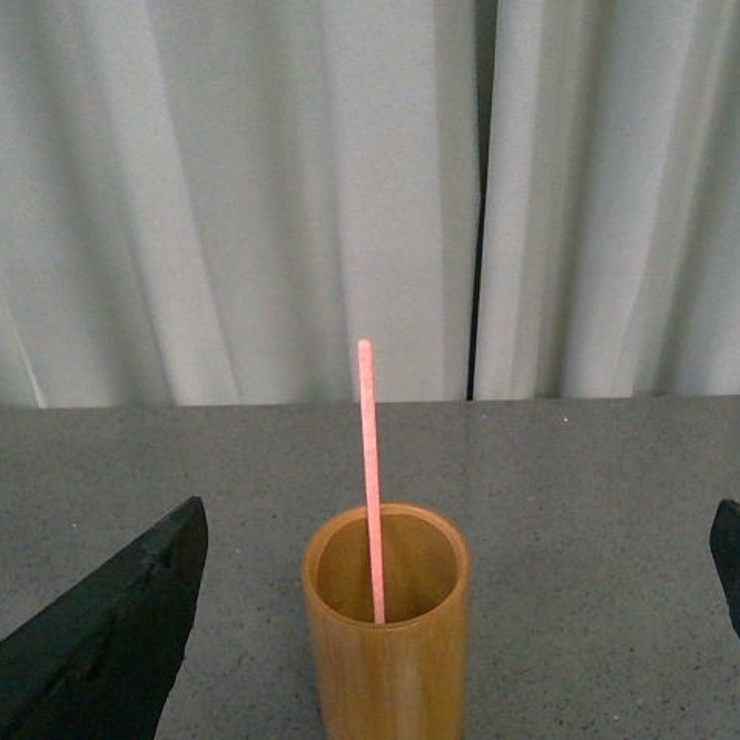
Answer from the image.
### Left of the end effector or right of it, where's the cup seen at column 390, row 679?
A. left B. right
A. left

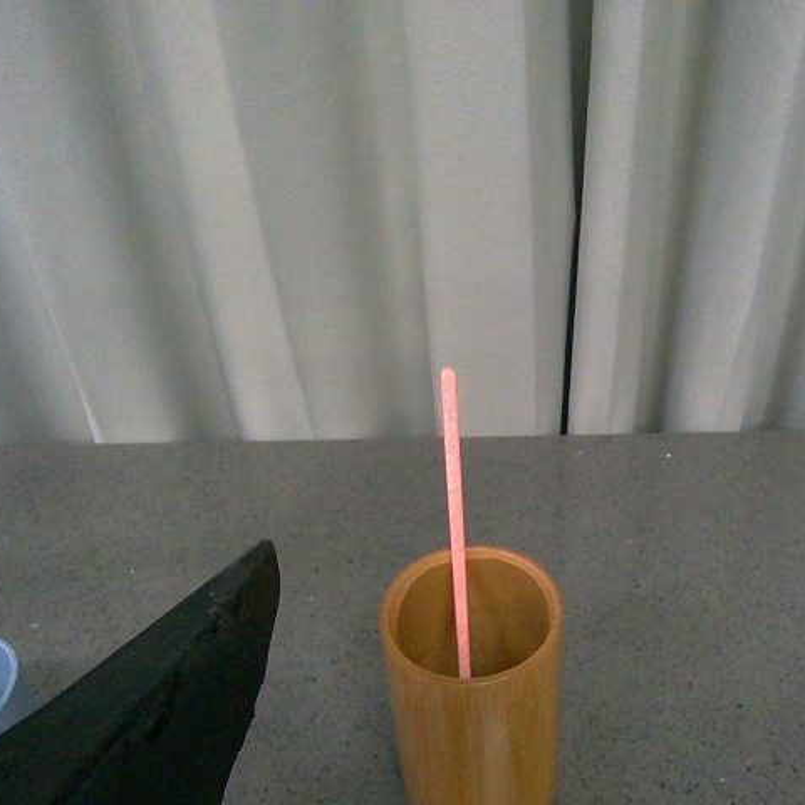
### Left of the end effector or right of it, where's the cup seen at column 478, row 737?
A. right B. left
B. left

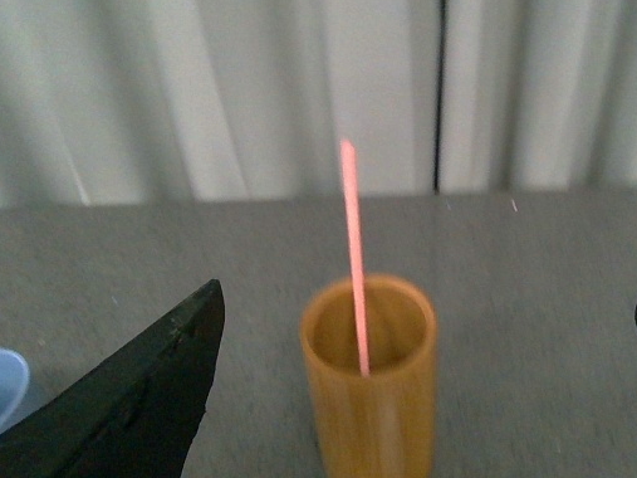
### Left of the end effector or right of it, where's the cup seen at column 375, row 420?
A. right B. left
B. left

